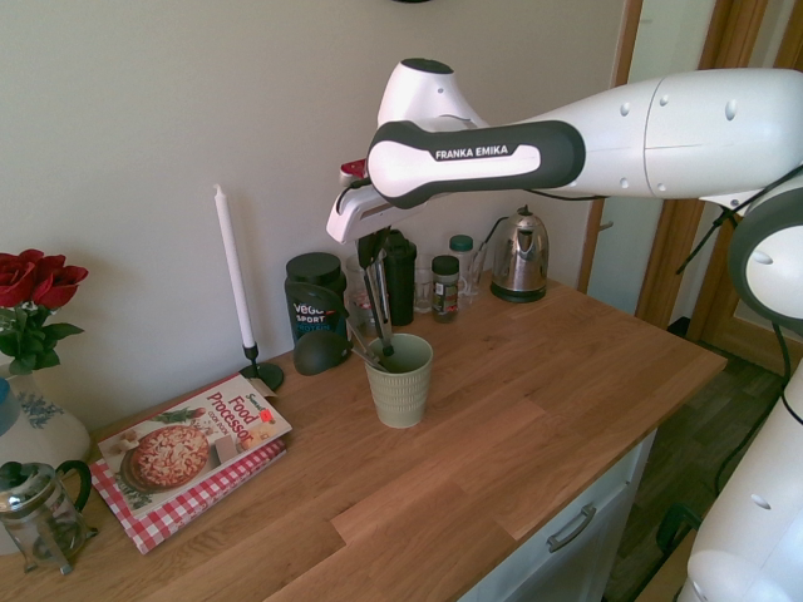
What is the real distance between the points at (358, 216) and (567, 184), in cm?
32.3
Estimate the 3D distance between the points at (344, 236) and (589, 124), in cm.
37.6
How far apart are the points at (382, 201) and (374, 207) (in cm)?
1.4
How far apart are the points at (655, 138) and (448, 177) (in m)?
0.198
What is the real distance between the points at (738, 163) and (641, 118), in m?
0.085
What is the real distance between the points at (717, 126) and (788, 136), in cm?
4.8
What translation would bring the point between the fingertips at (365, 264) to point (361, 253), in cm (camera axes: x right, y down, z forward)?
-0.5, -1.5, -2.5
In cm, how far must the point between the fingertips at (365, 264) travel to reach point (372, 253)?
3.6
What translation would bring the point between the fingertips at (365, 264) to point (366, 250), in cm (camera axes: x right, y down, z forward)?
0.5, -2.0, -4.2
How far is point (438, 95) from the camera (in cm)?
61.5
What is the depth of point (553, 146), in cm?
45.6
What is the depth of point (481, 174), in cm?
50.7
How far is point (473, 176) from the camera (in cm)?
51.3
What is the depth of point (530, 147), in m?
0.469
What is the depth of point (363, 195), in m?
0.702
